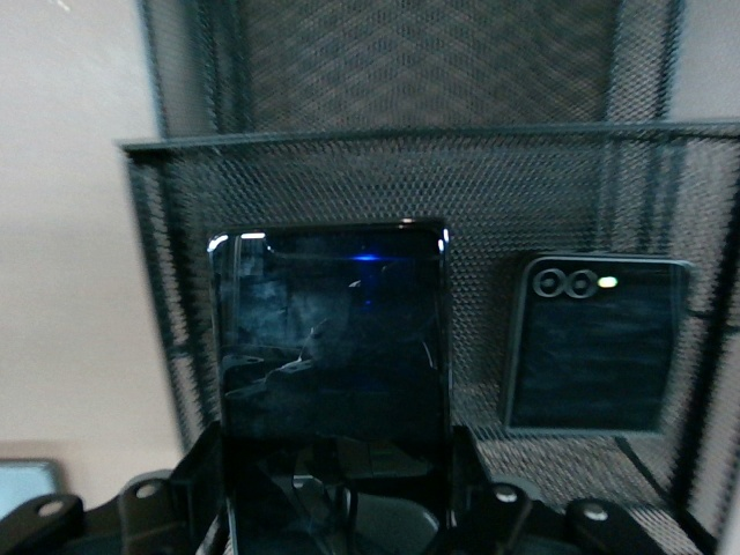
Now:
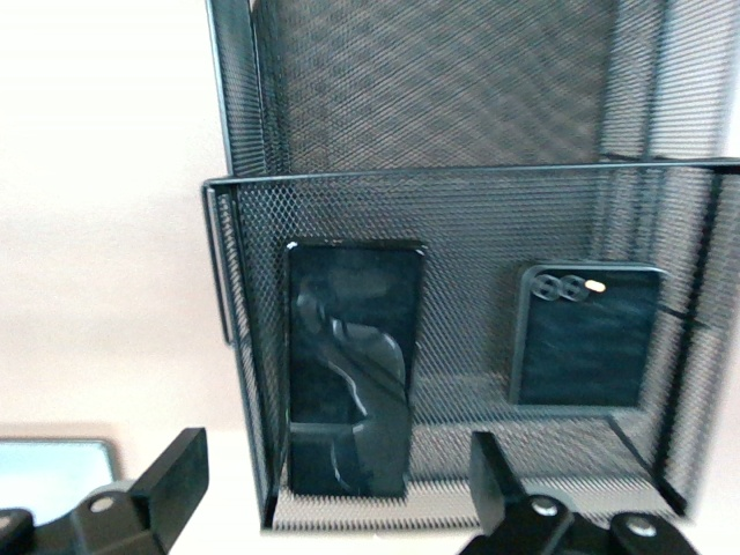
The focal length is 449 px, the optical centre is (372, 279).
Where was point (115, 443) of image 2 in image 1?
[62, 464]
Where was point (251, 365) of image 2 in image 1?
[192, 378]
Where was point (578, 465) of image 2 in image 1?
[584, 494]
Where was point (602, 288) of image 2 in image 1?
[615, 284]
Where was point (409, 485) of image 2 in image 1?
hidden
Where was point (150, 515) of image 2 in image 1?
on the gripper
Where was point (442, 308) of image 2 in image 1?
hidden
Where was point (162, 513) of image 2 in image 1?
on the gripper
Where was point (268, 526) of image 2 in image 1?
out of view
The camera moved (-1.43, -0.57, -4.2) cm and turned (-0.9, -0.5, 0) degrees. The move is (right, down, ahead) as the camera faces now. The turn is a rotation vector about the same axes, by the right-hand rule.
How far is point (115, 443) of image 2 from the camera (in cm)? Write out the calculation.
Match in image 1: (62, 464)
Lens distortion: small
Corrected for the turn = (62, 464) rotated by (0.9, 0.5, 0) degrees = (70, 455)
Shift in x = 70 - 115 = -45 px
Pixels from centre = 70 - 372 = -302 px
Depth = (focal length * move right - pixels from centre * move ahead) / shift = (449 * (-1.43) - (-302) * (-4.2)) / (-45) = (-642.07 - 1268.4) / (-45) = -1910.47 / (-45) = 42.5 cm
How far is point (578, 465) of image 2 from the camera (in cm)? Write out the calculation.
Match in image 1: (584, 494)
Lens distortion: small
Corrected for the turn = (584, 494) rotated by (0.9, 0.5, 0) degrees = (587, 486)
Shift in y = 486 - 465 = 21 px
Pixels from centre = 486 - 279 = 207 px
Depth = (focal length * move down - pixels from centre * move ahead) / shift = (449 * (-0.57) - 207 * (-4.2)) / 21 = (-255.93 - (-869.4)) / 21 = 613.47 / 21 = 29.2 cm
